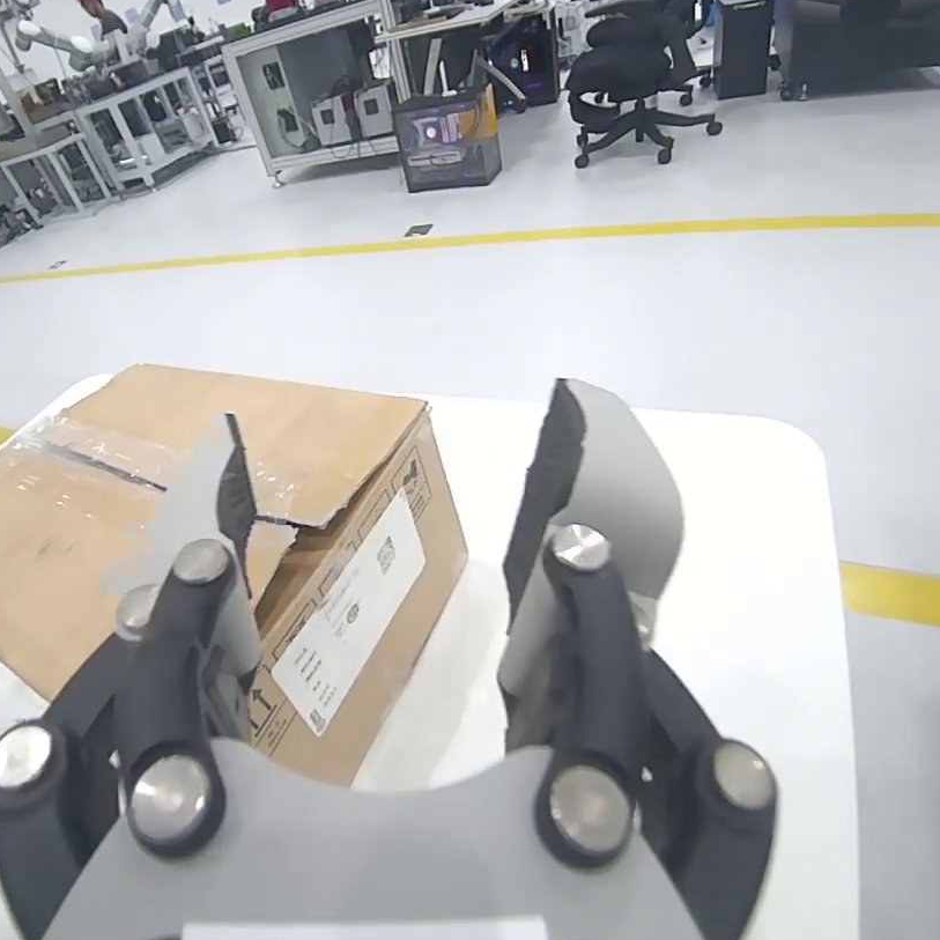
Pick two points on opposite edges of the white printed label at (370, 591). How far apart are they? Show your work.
Real size ≈ 12.7 cm
Opposite edges: (293, 706), (415, 525)
Size in the image = √((415 − 293)² + (706 − 525)²) = 218 px
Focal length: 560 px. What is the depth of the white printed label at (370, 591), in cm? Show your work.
Depth = focal length × real size / size in the image = 560 × 12.7 / 218 = 32.6 cm
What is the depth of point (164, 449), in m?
0.39
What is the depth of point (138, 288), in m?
2.93
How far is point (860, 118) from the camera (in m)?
2.38
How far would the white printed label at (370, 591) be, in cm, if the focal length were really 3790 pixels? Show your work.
Depth = focal length × real size / size in the image = 3790 × 12.7 / 218 = 220.8 cm
